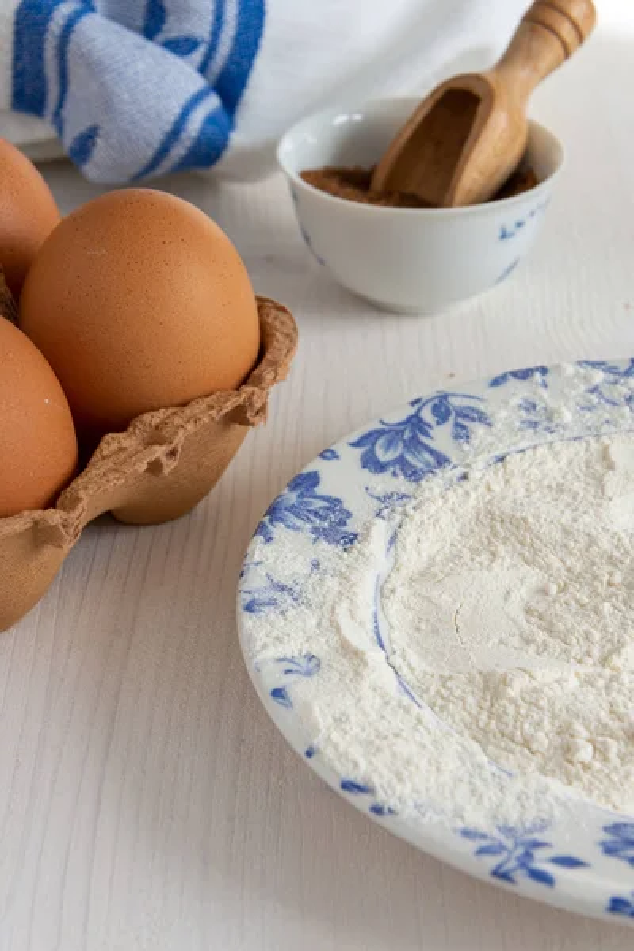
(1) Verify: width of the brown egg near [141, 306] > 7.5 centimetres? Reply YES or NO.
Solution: NO
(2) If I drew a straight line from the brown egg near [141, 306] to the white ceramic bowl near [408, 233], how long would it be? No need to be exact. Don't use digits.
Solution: eleven centimetres
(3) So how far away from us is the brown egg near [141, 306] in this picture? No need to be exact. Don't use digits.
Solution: thirty-six centimetres
